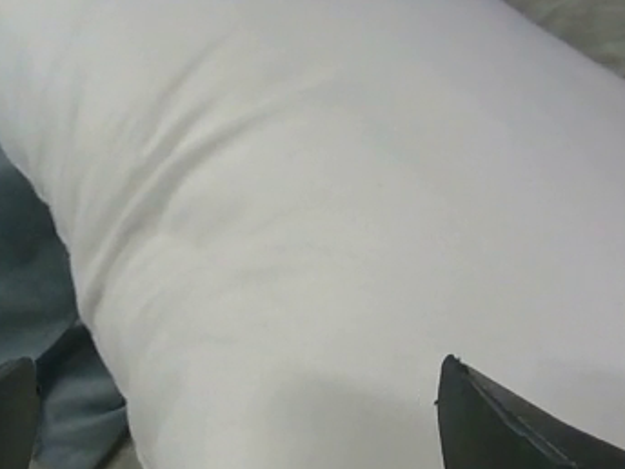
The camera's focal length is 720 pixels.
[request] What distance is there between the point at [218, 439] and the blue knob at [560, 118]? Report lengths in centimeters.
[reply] I can't spot any blue knob.
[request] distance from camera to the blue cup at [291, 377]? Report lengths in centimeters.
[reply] No blue cup in view, so I can't say.
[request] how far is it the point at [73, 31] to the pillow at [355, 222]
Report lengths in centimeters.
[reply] Approximately 18.0cm.
